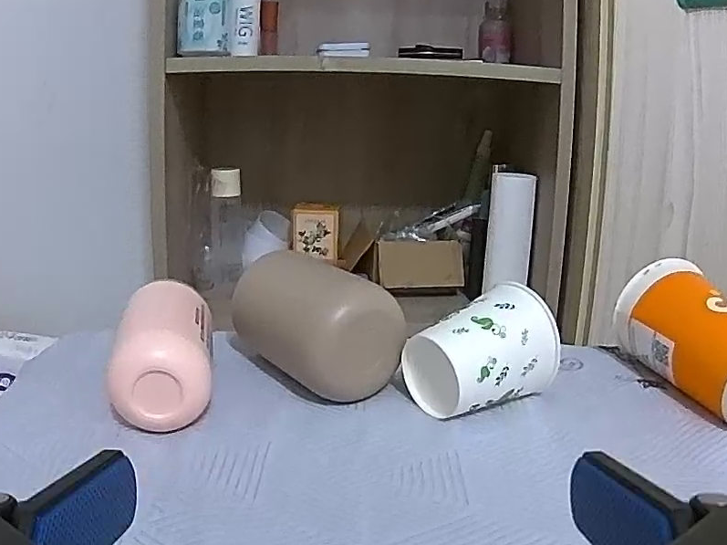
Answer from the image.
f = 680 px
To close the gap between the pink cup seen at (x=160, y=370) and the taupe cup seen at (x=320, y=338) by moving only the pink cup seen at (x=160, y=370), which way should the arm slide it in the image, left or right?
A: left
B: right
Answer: B
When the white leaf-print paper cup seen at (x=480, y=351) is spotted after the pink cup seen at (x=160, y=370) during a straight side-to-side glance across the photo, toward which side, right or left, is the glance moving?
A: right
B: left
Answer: A
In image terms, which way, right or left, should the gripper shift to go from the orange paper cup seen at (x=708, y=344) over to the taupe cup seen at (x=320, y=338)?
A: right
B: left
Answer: B
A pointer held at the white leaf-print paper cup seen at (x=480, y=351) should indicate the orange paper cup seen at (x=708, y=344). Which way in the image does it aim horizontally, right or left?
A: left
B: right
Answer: B
